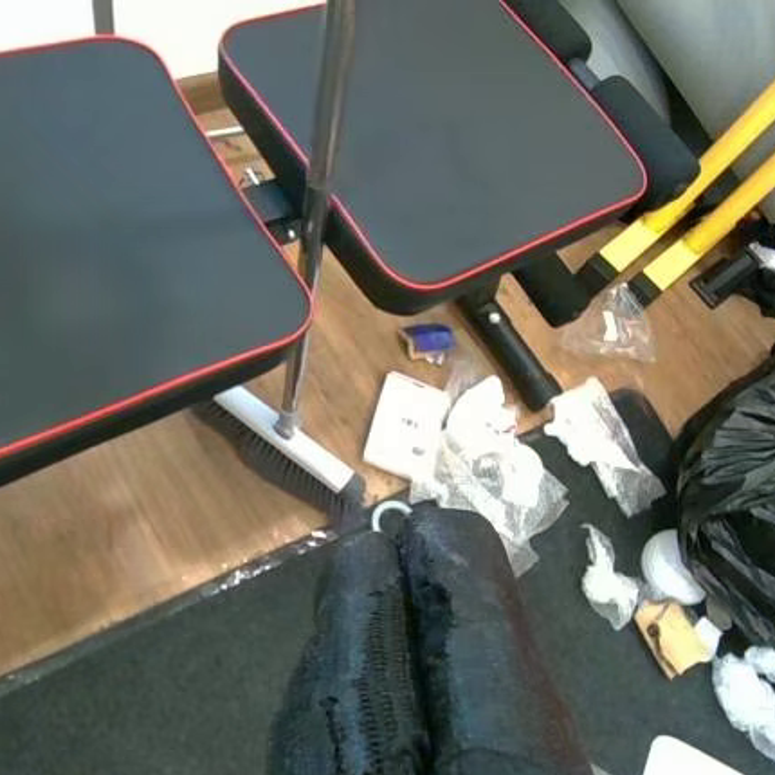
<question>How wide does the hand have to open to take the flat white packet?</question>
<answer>90mm, roughly.</answer>
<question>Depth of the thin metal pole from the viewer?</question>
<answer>Estimated at 457mm.</answer>
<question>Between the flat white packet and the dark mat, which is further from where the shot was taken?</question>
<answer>It would be the flat white packet.</answer>
